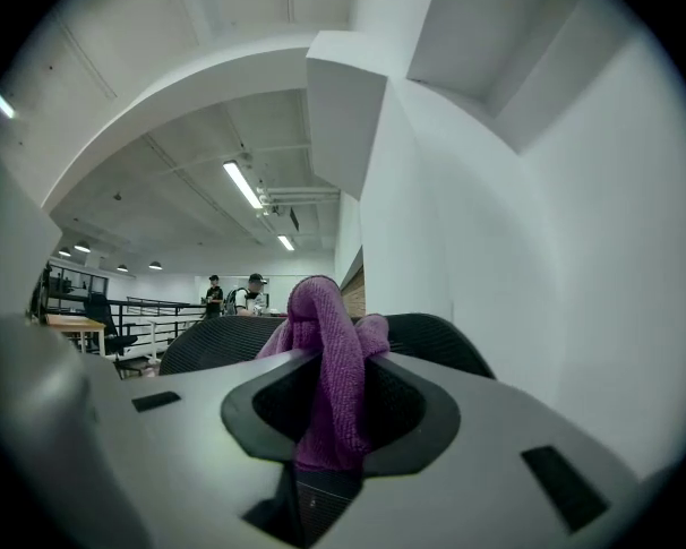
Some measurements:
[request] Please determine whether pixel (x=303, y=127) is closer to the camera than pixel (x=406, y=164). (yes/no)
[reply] no
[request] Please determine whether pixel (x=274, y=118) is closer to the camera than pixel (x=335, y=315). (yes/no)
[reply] no
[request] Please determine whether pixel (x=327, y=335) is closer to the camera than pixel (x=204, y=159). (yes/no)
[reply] yes
